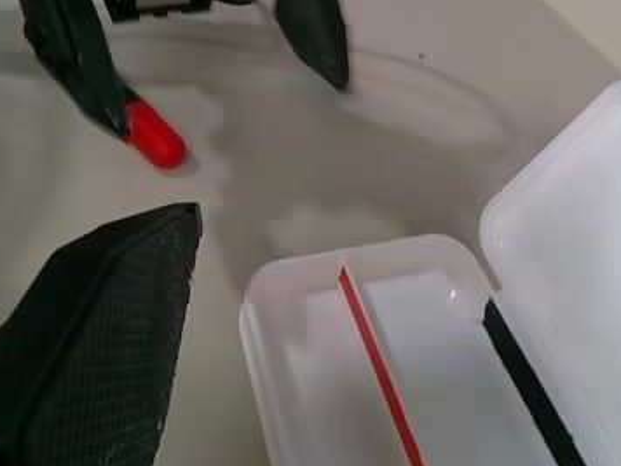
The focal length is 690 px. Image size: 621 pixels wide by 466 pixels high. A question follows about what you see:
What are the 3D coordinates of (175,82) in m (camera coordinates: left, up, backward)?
(0.067, 0.075, -0.344)

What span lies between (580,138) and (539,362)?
0.082m

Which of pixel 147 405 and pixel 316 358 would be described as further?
pixel 316 358

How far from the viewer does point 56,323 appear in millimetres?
69

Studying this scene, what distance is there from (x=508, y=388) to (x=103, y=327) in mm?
191

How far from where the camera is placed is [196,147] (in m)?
0.316

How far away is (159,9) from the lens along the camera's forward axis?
236 mm

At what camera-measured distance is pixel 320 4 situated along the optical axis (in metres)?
0.227

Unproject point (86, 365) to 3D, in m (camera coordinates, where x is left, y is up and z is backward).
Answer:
(0.021, -0.012, -0.068)

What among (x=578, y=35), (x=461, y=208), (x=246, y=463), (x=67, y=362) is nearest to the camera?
(x=67, y=362)

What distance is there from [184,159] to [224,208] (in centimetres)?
3.4

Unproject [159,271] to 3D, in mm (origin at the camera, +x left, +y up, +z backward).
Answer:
(19, -5, -89)

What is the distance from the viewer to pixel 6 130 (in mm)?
315

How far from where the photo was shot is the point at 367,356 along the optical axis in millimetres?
243

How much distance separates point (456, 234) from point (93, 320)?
234 mm

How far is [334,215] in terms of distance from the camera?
29.4 centimetres

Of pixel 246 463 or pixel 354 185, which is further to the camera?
pixel 354 185

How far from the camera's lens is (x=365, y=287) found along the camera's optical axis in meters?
0.261

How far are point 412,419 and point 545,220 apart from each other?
0.088 m

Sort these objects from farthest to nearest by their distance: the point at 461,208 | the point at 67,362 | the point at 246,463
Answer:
1. the point at 461,208
2. the point at 246,463
3. the point at 67,362

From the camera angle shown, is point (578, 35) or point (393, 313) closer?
point (393, 313)

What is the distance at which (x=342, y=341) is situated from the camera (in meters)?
0.248
